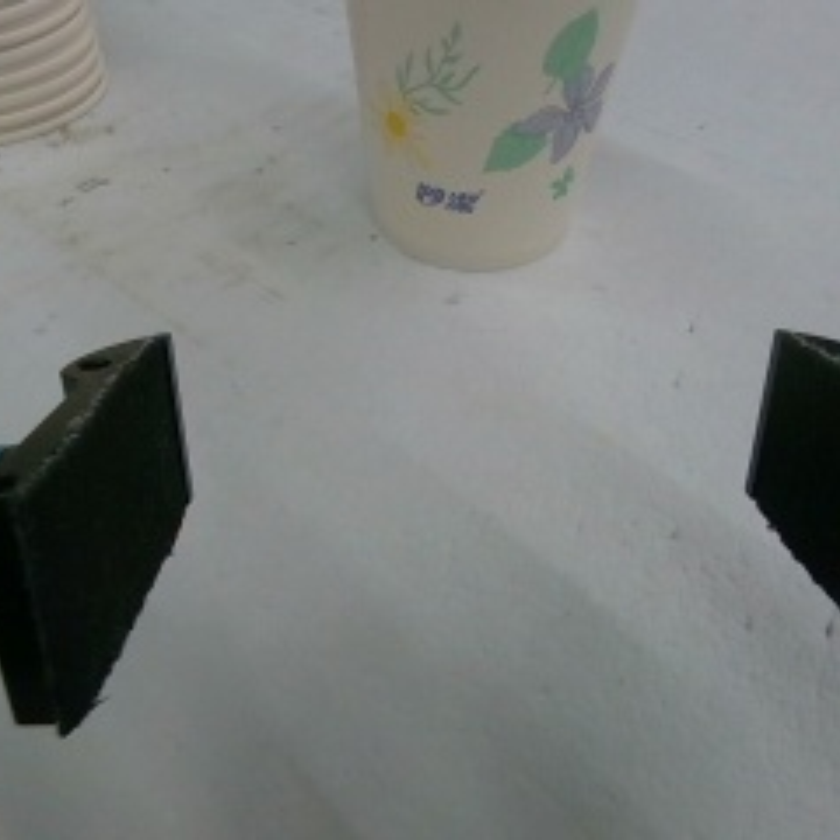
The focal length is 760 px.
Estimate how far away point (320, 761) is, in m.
0.110
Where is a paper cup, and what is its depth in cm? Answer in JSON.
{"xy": [484, 71], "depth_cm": 14.8}
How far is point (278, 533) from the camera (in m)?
0.136
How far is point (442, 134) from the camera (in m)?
0.161
